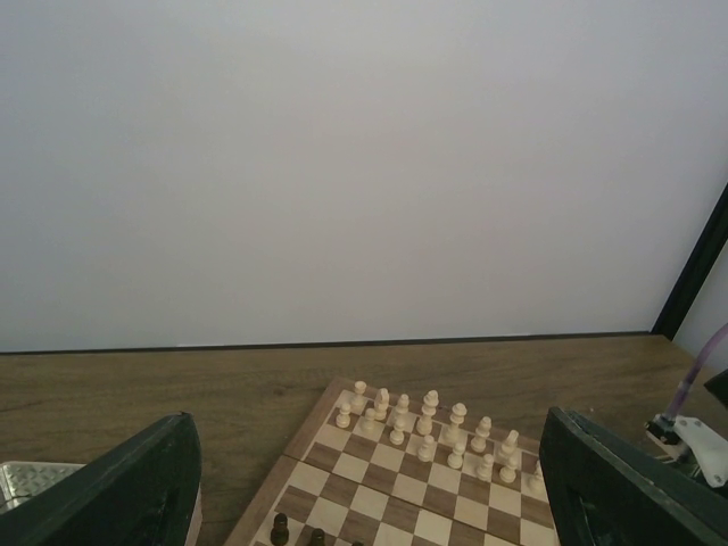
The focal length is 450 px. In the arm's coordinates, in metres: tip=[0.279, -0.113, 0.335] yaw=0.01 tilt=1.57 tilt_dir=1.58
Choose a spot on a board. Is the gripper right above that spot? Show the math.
Board: pixel (357, 486)
Where the gripper would land: below the image
Offset right in the image ≈ 0.031 m
Offset up in the image ≈ 0.233 m
Image right, in the arm's axes = (cos(yaw), sin(yaw)) = (cos(0.01), sin(0.01)) = (1.000, 0.010)
Image up, in the arm's axes = (-sin(yaw), cos(yaw)) = (-0.010, 1.000)
Move = offset right × image right + offset up × image up = 0.031 × (1.000, 0.010) + 0.233 × (-0.010, 1.000) = (0.029, 0.233) m
Target = tip + move = (0.279, -0.113) + (0.029, 0.233) = (0.308, 0.120) m
Distance to move = √(0.029² + 0.233²) = 0.235 m
Lined up (within 0.02 m)? 0.235 ≥ 0.02, so no
